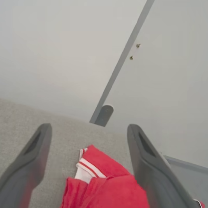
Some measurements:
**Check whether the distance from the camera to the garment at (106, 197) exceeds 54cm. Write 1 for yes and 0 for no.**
0

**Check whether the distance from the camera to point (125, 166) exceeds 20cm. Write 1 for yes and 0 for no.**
1

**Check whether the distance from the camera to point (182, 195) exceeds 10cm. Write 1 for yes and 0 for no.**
0

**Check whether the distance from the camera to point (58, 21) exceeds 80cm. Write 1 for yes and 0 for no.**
0

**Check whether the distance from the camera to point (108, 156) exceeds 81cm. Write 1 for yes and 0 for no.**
0

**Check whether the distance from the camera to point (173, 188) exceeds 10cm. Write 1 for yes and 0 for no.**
0

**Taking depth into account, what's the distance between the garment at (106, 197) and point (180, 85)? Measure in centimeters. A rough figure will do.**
50

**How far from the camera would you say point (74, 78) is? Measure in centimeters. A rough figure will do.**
53

